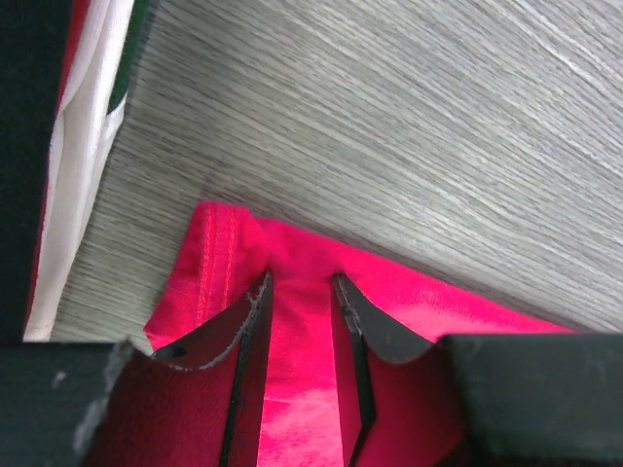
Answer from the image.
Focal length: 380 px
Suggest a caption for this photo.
A gripper reaches over a bright pink cloth on a grey, streaked surface.
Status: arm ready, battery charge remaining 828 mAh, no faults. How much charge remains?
828 mAh
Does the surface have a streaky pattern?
Yes, it does
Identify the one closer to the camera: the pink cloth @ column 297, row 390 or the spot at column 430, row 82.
the spot at column 430, row 82
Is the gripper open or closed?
Open
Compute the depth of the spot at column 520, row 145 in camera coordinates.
15.5 centimeters
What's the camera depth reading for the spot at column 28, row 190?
7.9 centimeters
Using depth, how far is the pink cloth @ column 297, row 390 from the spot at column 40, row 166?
13.0 centimeters
